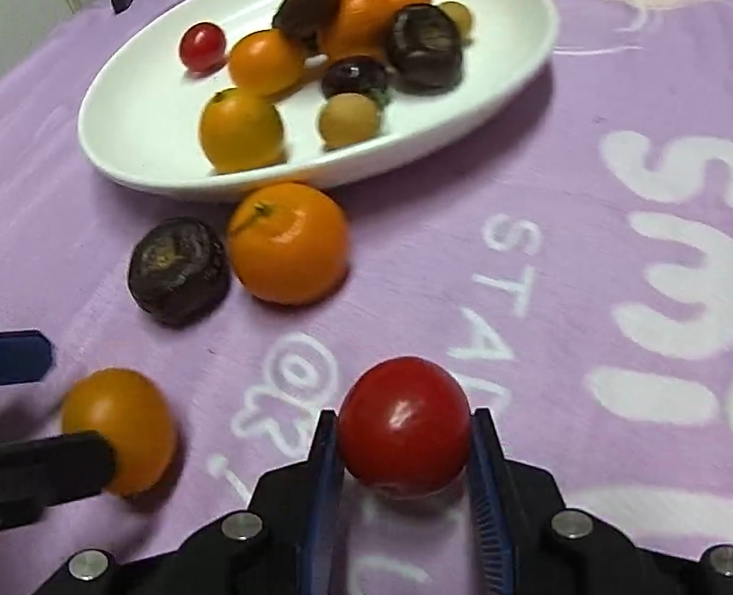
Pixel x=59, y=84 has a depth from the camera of 36.9 centimeters.
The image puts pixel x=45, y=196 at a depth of 25.6 centimeters.
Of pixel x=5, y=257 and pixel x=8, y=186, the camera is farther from pixel x=8, y=186.
